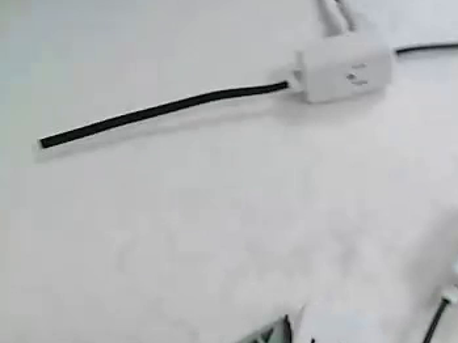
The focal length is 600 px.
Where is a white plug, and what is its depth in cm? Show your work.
Position in the image: (347, 66)
Edge pixels: (297, 77), (393, 54)
Size in pixels = √((393 - 297)² + (77 - 54)²) = 99 px
Actual size ≈ 4.9 cm
Distance = focal length × actual size / size in pixels = 600 × 4.9 / 99 = 29.7 cm
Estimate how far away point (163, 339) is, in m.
0.250
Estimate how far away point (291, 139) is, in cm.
28.2
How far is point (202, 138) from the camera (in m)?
0.282
